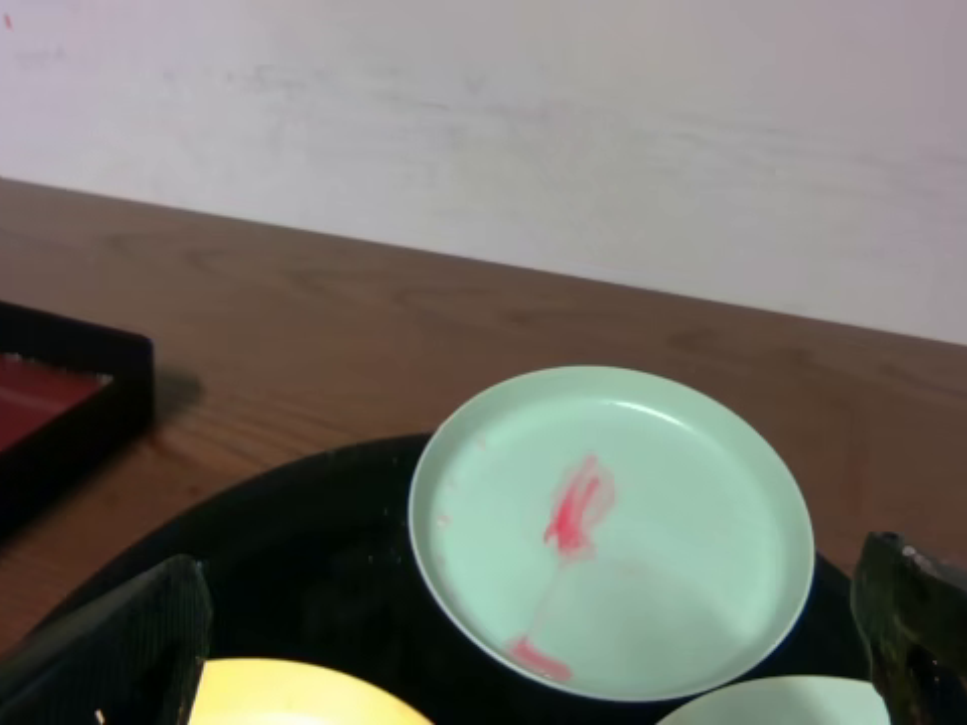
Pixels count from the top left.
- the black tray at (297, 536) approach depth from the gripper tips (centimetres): 17
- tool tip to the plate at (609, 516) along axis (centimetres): 19
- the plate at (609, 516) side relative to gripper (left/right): right
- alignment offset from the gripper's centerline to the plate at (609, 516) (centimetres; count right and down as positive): [5, 13]
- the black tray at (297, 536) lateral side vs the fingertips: left
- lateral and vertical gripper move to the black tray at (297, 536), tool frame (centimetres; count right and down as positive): [-10, 13]
